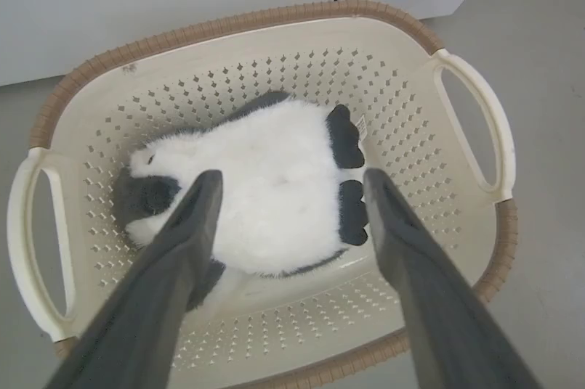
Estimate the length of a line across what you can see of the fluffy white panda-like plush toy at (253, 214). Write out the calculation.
Actual size ≈ 13.8 cm
Endpoints: (216, 124), (279, 278)
Size in the image = sqrt((279 - 216)^2 + (278 - 124)^2) = 166 px
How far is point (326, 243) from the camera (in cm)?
27.3
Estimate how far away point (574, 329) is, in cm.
36.8
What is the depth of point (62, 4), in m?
0.286
